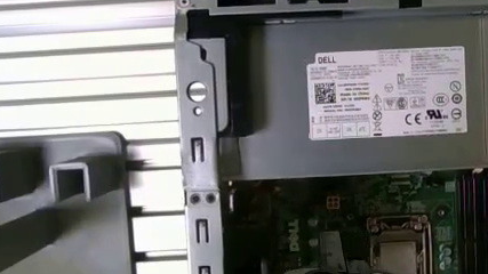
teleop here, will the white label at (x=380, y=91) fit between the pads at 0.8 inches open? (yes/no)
No.
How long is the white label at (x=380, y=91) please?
Approximately 3.0 inches.
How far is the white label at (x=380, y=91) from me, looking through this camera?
Approximately 8.7 inches.
